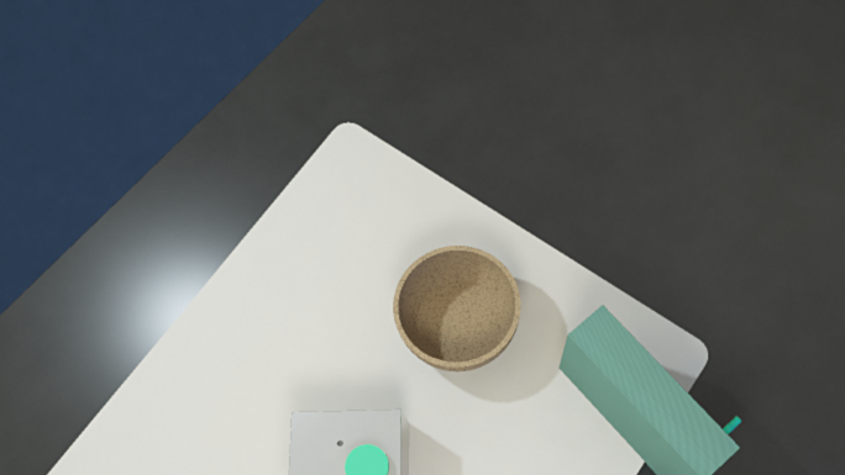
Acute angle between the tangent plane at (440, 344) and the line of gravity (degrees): 90
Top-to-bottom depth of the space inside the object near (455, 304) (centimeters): 5
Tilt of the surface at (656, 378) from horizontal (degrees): 0
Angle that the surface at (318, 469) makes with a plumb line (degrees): 90
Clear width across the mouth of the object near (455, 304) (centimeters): 10
